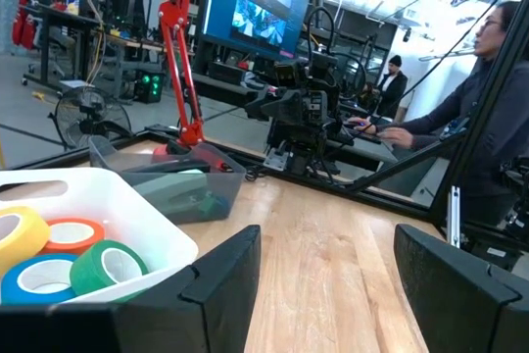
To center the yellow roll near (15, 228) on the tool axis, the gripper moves 26.3 centimetres to the left and 8.1 centimetres down.
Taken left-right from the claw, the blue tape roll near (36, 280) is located 23.2 centimetres to the left.
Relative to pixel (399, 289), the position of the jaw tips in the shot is higher.
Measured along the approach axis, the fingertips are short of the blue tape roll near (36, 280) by 12.4 centimetres.
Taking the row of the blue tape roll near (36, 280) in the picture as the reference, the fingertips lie above it.
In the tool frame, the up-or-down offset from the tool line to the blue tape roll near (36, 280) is 11.6 centimetres down.
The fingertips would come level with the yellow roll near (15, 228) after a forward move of 15.1 centimetres.
